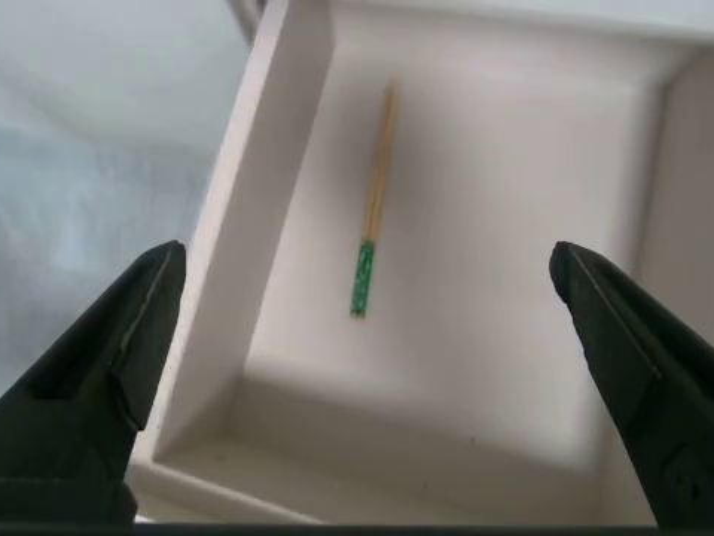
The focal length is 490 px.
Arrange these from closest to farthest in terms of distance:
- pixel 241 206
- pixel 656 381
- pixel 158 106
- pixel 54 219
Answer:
pixel 656 381, pixel 241 206, pixel 158 106, pixel 54 219

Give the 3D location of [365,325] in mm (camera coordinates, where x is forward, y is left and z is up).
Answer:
(461, -7, -54)

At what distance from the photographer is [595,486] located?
0.416 metres

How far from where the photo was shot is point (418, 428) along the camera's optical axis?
44.0 cm

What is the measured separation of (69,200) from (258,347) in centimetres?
66.5

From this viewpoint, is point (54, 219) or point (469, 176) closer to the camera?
point (469, 176)

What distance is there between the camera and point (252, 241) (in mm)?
415

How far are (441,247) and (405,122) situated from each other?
0.419ft

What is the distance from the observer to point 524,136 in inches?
17.93

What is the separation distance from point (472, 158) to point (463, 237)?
76mm

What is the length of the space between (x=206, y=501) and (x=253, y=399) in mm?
132

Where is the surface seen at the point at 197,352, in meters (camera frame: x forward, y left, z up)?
(0.367, 0.123, -0.065)

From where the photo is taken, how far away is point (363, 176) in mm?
481

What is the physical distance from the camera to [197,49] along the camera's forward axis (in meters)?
0.400

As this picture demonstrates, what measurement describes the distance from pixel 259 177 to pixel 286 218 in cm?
7.9

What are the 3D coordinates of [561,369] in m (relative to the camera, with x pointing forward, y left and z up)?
(0.427, -0.176, -0.088)

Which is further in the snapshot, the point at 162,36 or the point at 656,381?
the point at 162,36

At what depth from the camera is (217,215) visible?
0.356 m

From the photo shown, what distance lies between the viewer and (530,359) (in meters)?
0.433

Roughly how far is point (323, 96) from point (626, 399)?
1.447 ft

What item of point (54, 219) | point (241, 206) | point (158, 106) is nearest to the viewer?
point (241, 206)

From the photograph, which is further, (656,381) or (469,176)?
(469,176)

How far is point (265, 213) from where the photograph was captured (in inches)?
16.86
